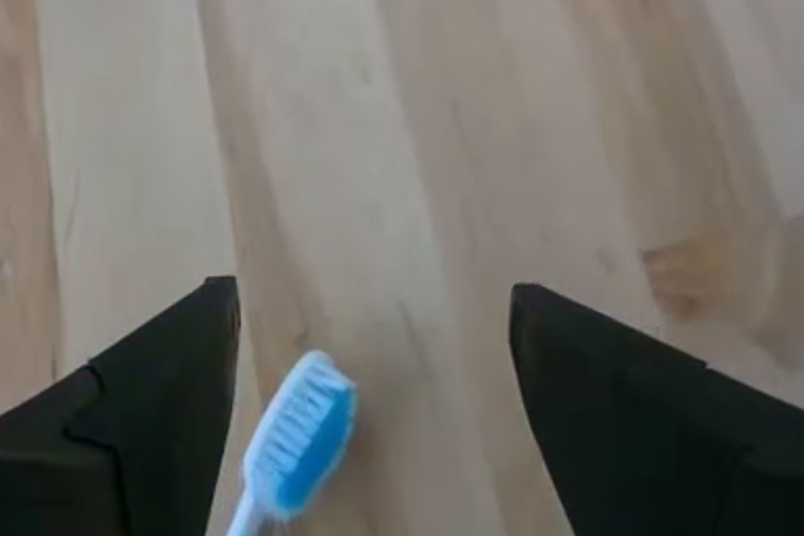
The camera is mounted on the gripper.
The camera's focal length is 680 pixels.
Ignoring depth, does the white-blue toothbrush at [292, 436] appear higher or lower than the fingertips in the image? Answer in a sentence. In the image, the white-blue toothbrush at [292, 436] appears lower than the fingertips.
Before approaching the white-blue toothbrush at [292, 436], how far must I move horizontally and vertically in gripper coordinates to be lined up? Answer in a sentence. The gripper should go 15 mm left and 39 mm down.
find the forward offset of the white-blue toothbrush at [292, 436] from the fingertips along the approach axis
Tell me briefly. 16 mm or so.
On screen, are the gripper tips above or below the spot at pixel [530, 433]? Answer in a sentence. In the image, the gripper tips are above the spot at pixel [530, 433].
